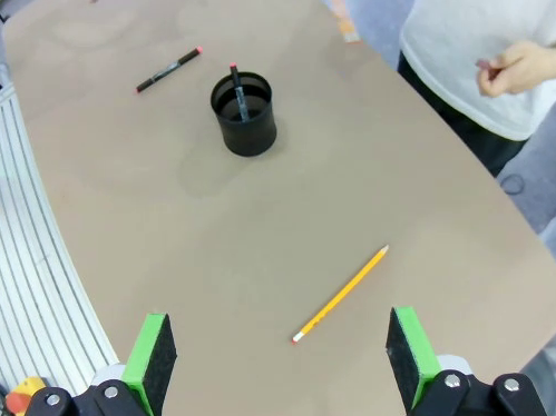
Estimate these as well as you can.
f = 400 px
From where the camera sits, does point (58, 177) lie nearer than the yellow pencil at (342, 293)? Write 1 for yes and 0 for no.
0
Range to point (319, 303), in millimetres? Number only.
519
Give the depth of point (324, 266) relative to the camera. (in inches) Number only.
21.0
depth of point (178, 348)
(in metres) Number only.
0.509
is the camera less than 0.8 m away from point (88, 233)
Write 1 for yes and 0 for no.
1
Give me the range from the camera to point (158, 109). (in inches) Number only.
25.1
